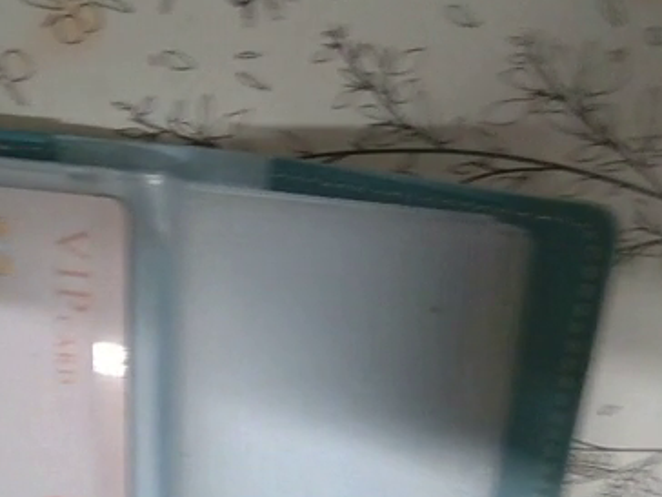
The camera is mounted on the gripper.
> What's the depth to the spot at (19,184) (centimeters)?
12.9
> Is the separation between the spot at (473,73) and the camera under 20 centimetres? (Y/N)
Y
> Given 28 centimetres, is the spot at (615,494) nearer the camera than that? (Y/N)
Y
